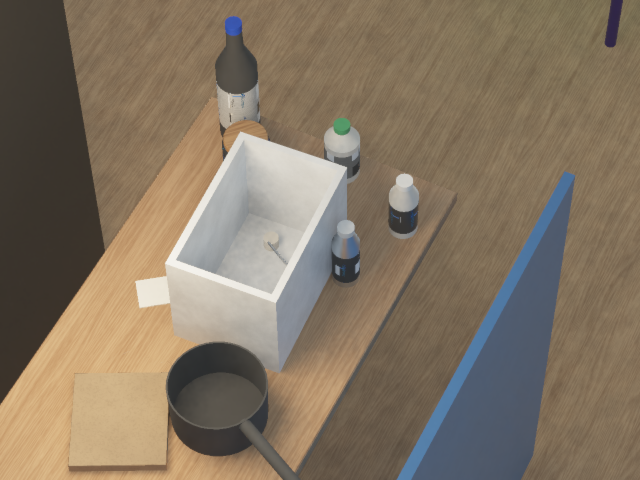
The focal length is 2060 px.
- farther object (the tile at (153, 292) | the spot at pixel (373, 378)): the spot at pixel (373, 378)
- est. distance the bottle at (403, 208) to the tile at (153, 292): 0.46 m
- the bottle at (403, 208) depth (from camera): 3.62 m
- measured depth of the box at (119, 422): 3.46 m
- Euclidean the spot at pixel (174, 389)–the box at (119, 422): 0.11 m
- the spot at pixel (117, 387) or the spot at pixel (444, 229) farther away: the spot at pixel (444, 229)
